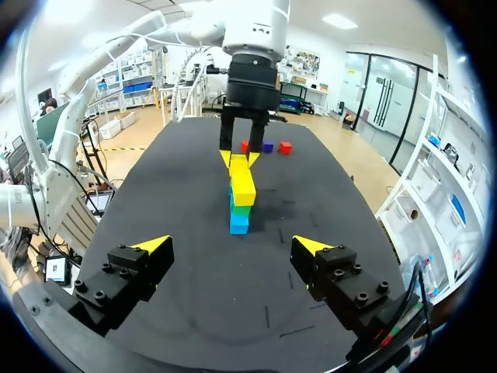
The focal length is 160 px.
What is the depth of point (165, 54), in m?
2.905
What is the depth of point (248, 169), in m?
0.288
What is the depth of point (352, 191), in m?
0.402
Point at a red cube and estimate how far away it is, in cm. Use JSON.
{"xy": [285, 147], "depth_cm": 51.0}
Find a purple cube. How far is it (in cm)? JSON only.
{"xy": [268, 145], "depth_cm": 50.7}
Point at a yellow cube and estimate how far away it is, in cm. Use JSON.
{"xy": [242, 182], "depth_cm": 26.1}
